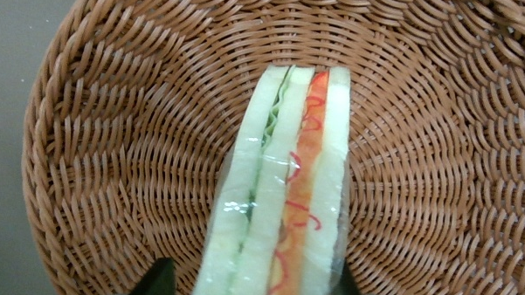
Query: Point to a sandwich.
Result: (277, 227)
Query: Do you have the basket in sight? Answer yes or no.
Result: Yes.
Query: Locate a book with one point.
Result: I don't see a book.
